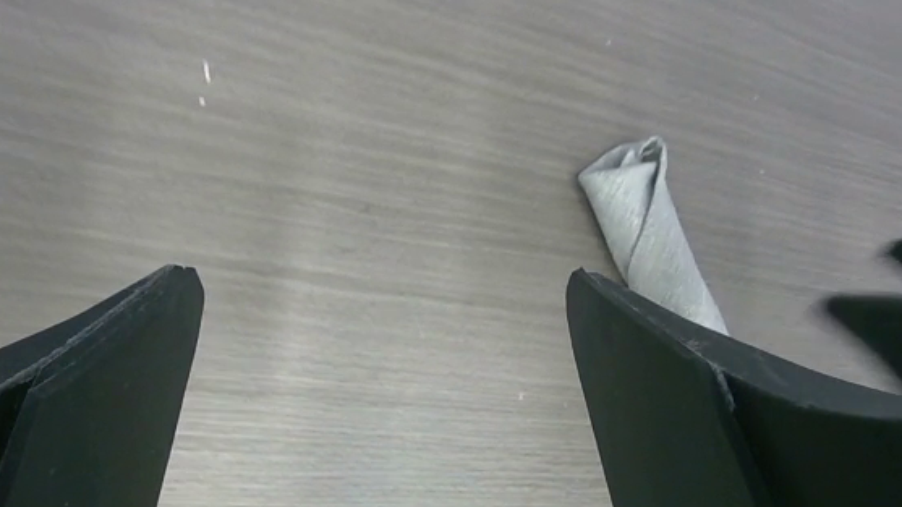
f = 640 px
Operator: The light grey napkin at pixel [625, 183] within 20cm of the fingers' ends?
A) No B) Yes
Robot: A)
